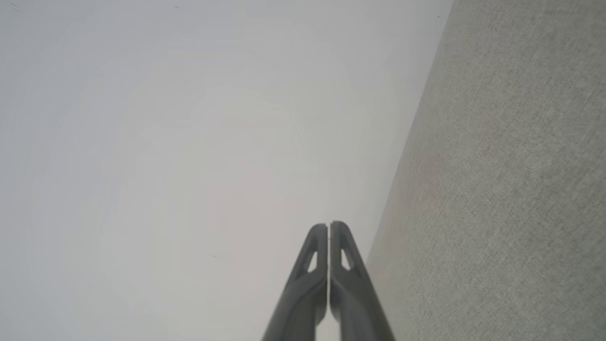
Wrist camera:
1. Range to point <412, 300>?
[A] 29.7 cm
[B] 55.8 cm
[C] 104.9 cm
A
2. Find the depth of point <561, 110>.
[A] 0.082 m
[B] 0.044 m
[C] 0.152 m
C
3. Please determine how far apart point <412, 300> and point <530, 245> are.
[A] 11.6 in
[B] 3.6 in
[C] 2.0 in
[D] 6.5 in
D
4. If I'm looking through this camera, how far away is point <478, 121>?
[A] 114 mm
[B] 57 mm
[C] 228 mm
C
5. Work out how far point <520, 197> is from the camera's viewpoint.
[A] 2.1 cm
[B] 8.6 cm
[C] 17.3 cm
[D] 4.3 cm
C
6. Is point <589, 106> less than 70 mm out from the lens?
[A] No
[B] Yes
A
